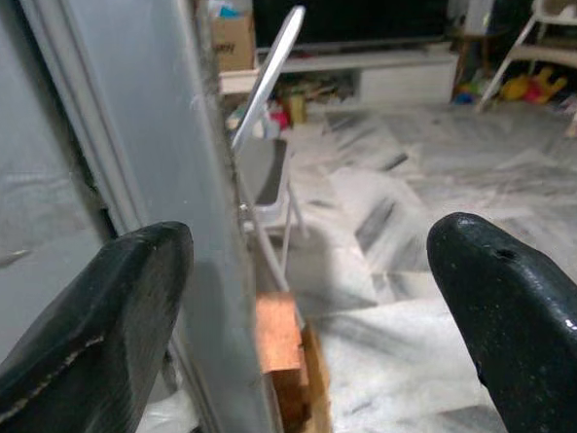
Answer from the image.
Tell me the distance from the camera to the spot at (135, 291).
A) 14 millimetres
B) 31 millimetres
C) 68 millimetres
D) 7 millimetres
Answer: C
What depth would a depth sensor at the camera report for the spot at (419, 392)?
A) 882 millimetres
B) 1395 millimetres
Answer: A
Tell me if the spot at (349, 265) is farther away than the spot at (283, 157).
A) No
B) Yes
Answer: B
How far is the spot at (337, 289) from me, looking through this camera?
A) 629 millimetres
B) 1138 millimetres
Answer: B
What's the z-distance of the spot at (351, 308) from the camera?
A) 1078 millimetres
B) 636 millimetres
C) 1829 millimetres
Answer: A
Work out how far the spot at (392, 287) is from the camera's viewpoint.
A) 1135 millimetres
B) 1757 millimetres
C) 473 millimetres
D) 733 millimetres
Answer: A
